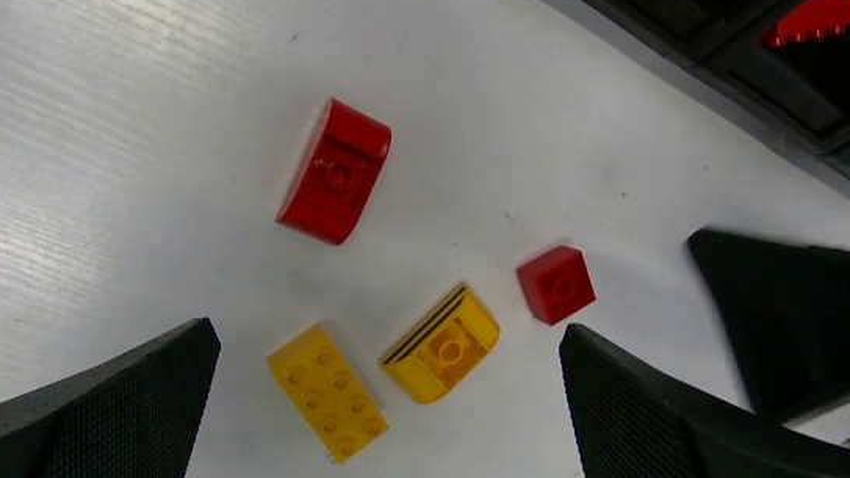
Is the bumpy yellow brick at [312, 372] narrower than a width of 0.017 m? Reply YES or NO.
NO
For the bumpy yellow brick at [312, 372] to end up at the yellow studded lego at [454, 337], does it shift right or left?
right
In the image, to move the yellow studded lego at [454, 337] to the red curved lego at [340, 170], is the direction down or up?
up
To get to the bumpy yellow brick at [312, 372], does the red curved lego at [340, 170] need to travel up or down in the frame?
down
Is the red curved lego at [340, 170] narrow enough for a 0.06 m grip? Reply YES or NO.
YES
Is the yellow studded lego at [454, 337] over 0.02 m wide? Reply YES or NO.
YES
